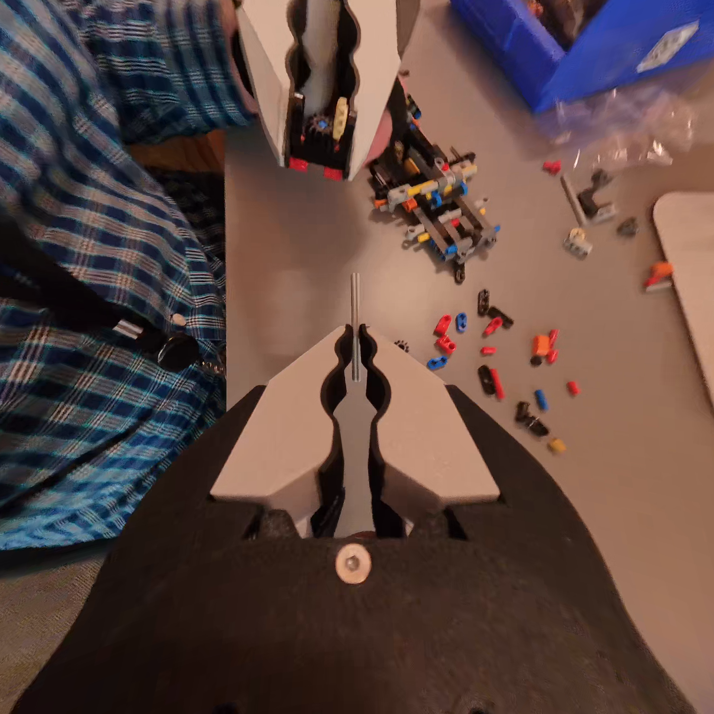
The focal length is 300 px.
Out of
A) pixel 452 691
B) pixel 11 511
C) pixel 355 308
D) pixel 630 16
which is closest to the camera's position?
pixel 452 691

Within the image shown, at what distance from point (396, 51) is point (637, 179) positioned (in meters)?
0.300

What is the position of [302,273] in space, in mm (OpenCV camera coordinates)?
(-45, -70, 252)

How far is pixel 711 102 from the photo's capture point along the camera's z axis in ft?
1.068

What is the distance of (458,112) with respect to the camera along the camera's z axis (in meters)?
0.306

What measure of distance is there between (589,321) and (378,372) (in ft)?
0.803

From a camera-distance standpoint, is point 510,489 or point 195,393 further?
point 195,393

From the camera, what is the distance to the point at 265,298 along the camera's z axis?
0.801 feet

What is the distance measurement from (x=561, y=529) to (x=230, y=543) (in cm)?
6.3

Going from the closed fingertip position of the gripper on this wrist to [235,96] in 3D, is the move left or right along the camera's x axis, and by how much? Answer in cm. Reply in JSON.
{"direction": "left", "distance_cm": 9.9}

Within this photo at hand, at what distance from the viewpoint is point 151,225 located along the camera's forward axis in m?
0.207

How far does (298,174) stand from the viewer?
0.277 metres

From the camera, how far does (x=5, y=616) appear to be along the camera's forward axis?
780mm

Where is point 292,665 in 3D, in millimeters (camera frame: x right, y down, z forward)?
(-8, 41, 40)

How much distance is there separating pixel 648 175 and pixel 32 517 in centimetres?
59.0

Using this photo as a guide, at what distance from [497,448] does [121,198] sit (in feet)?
0.854

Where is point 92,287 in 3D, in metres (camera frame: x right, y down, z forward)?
(-0.145, -0.038, 0.164)

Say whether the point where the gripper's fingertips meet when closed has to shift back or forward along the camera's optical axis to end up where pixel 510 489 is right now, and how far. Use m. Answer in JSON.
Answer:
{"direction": "back", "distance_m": 0.087}

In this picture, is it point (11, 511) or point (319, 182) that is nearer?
point (11, 511)

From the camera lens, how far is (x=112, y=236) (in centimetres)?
18.1

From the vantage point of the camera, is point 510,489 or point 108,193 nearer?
point 510,489

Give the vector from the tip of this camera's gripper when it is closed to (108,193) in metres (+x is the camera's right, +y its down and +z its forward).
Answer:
(-0.160, -0.090, 0.040)

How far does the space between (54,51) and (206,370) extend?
19.6 centimetres

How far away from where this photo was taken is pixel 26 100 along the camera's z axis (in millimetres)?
146

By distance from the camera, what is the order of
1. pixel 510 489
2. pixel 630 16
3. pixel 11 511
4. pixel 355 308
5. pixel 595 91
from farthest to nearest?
pixel 595 91 → pixel 630 16 → pixel 11 511 → pixel 355 308 → pixel 510 489

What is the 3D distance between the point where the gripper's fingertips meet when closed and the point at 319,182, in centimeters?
19.5

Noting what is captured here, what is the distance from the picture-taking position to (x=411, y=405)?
0.087 m
